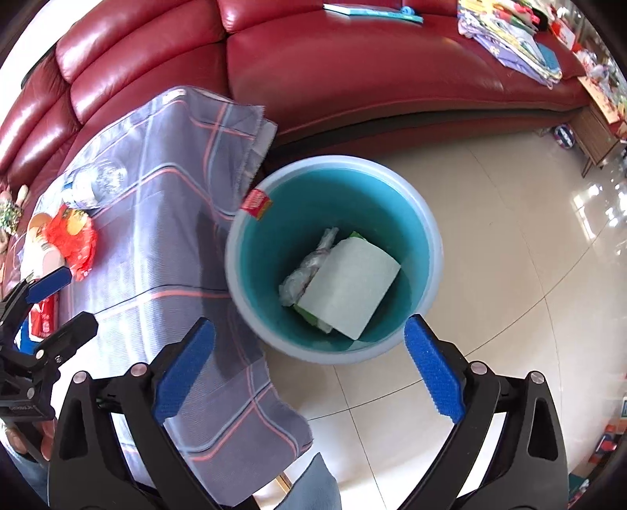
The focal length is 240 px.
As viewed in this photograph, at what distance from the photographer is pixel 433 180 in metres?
0.726

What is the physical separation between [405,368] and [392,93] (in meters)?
0.673

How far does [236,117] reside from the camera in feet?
1.228

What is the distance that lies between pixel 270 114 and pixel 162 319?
1.240 ft

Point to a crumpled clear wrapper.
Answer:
(309, 267)

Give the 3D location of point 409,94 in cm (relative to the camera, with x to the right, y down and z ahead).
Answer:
(21.5, -34.0, 40.3)

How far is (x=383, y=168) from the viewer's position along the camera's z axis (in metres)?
0.262

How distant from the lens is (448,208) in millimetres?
690

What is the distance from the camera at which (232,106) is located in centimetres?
36.6

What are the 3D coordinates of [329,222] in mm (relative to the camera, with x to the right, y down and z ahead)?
(33, -51, 398)

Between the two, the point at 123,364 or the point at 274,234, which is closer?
the point at 123,364

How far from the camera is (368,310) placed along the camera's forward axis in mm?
311

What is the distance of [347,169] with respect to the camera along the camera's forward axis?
278mm

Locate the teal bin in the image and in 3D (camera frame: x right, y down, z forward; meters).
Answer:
(234,274), at (-0.079, 0.023, 0.246)

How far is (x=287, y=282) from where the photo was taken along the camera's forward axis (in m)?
0.367

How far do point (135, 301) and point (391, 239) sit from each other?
347 mm

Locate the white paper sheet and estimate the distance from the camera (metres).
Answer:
[348,288], 0.323 metres

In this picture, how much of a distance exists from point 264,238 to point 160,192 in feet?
0.492

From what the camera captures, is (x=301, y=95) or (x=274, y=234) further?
(x=301, y=95)

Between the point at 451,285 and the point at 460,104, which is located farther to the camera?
the point at 451,285
